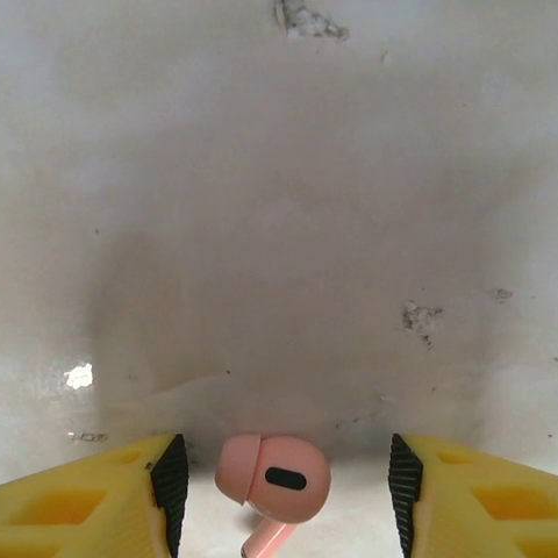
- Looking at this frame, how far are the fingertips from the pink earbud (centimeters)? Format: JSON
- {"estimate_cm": 0.7}
